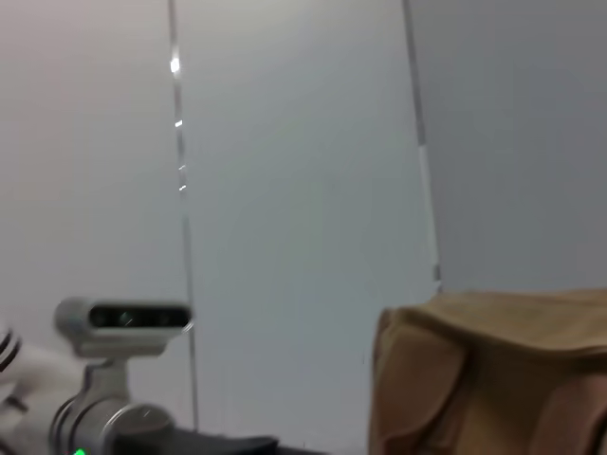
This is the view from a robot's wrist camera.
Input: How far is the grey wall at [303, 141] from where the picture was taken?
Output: It's roughly 90.0 centimetres from the lens.
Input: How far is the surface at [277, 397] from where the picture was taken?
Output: It's roughly 85.3 centimetres from the lens.
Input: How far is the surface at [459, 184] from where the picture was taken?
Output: It's roughly 91.9 centimetres from the lens.
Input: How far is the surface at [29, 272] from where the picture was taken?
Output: It's roughly 74.6 centimetres from the lens.
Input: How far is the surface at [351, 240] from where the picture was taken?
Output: It's roughly 91.6 centimetres from the lens.
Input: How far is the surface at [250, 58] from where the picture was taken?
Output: It's roughly 88.0 centimetres from the lens.
